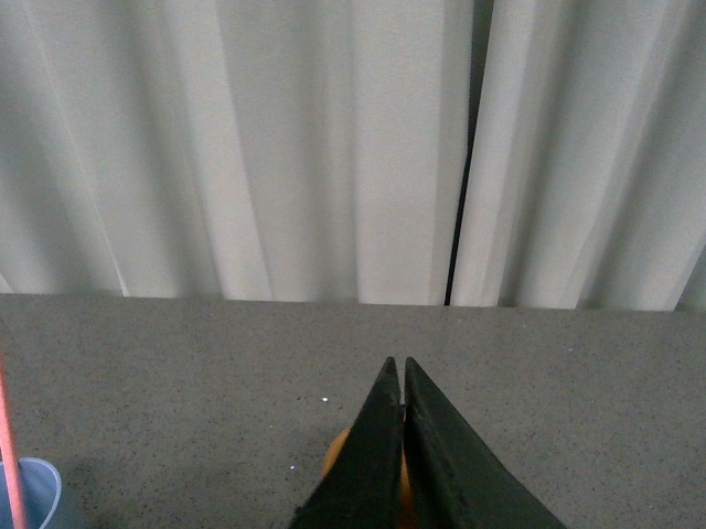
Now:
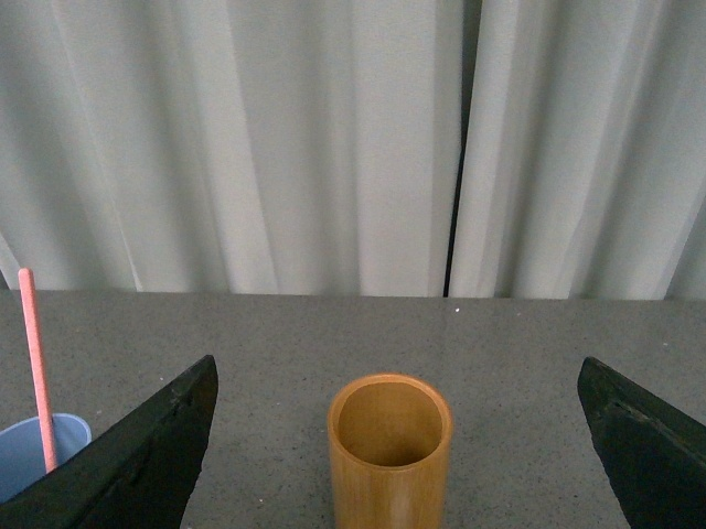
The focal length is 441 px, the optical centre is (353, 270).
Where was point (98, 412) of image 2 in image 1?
[79, 436]
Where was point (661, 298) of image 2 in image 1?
[672, 309]
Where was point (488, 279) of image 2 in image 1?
[492, 288]
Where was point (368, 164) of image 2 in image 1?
[368, 168]
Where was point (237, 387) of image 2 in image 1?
[227, 407]
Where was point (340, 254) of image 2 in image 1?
[337, 259]
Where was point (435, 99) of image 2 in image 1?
[441, 100]
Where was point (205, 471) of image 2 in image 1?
[192, 504]
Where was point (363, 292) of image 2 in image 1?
[361, 300]
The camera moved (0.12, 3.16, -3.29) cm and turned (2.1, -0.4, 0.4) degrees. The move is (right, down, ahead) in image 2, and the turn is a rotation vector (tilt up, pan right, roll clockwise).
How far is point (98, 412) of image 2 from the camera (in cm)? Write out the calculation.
Match in image 1: (79, 436)
Lens distortion: small
With the camera's turn undone = (79, 436) rotated by (-2.1, 0.4, -0.4) degrees = (80, 456)
Shift in y = 456 − 412 = 44 px
Pixels from centre = 456 − 270 = 186 px
Depth = (focal length × move down − pixels from centre × move ahead) / shift = (441 × 3.16 − 186 × (-3.29)) / 44 = (1393.56 − (-611.94)) / 44 = 2005.5 / 44 = 45.6 cm
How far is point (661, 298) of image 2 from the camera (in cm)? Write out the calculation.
Match in image 1: (672, 309)
Lens distortion: small
With the camera's turn undone = (672, 309) rotated by (-2.1, 0.4, -0.4) degrees = (678, 323)
Shift in y = 323 − 298 = 25 px
Pixels from centre = 323 − 270 = 53 px
Depth = (focal length × move down − pixels from centre × move ahead) / shift = (441 × 3.16 − 53 × (-3.29)) / 25 = (1393.56 − (-174.37)) / 25 = 1567.93 / 25 = 62.7 cm
